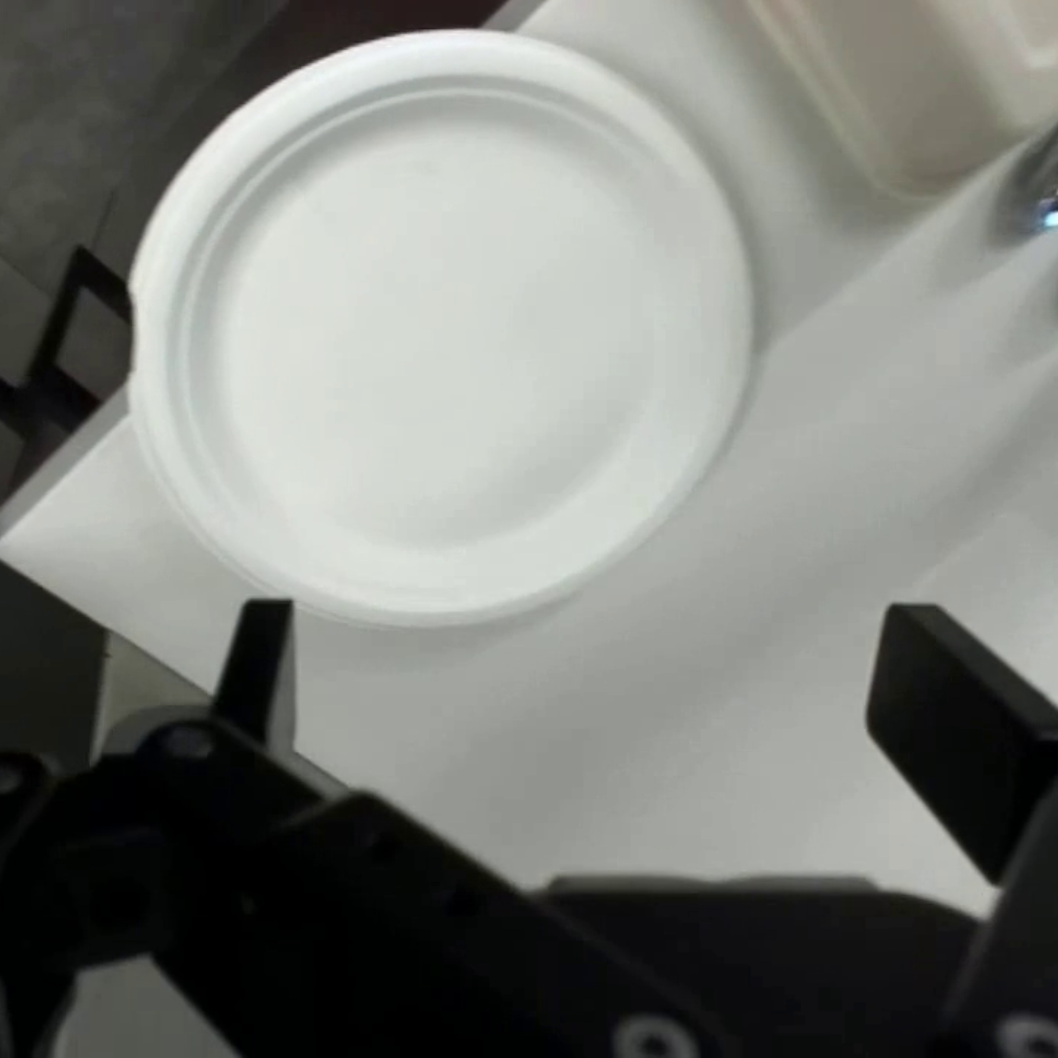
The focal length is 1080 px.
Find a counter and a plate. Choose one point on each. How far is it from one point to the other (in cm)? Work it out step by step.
Counter: pixel (870, 516), depth ≈ 46.2 cm
Plate: pixel (444, 332), depth ≈ 38.7 cm
Gap across the image ≈ 19.8 cm
Depth gap = 46.2 - 38.7 = 7.5 cm
Distance = √(gap across the image² + depth gap²) = √(19.8² + 7.5²) = 21.2 cm
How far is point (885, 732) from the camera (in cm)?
15.7
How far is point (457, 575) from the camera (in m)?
0.428
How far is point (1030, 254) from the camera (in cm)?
40.8
